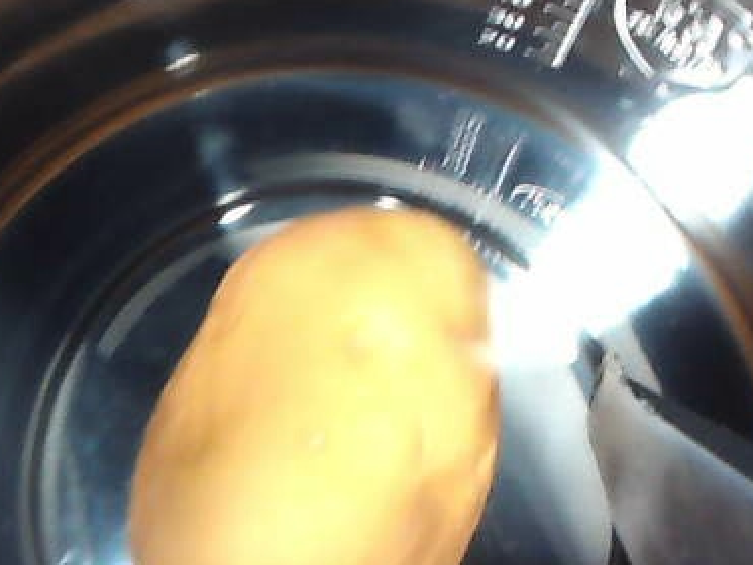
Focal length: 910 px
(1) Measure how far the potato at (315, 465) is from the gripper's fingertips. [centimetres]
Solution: 1.4
